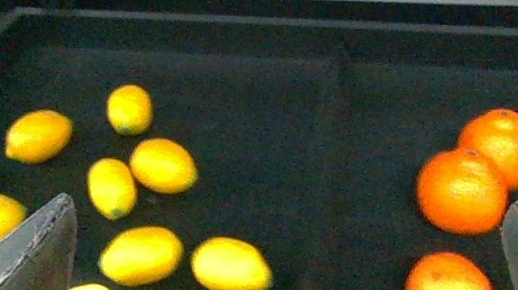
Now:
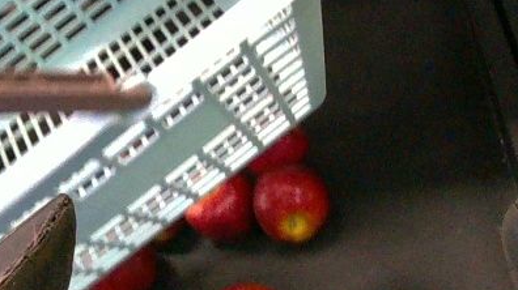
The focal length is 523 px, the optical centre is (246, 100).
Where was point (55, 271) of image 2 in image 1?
on the gripper
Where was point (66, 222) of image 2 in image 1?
on the gripper
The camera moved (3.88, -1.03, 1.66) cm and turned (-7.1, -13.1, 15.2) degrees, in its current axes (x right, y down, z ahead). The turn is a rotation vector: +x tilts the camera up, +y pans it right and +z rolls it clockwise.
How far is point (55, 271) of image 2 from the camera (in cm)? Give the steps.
Match in image 1: it moves with the camera, so can't triangulate
Depth by eye ≈ 8.9 cm
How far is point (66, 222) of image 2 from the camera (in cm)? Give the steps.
Match in image 1: it moves with the camera, so can't triangulate
Depth by eye ≈ 9.4 cm
